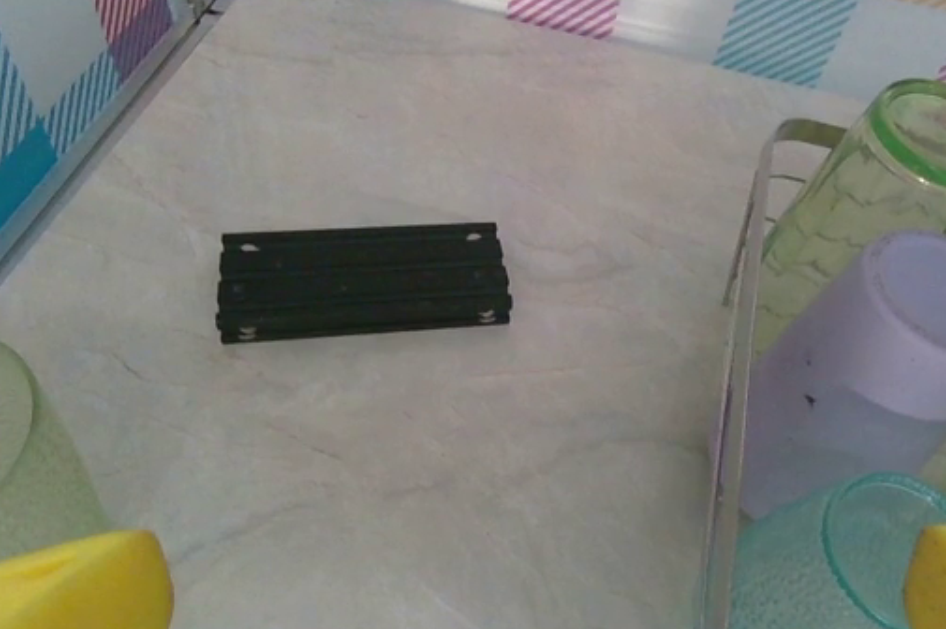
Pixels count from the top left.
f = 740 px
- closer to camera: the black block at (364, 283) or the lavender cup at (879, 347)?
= lavender cup
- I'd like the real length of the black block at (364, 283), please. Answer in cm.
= 15
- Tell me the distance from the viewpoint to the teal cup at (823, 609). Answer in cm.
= 22
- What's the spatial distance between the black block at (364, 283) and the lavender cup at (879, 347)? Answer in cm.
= 25
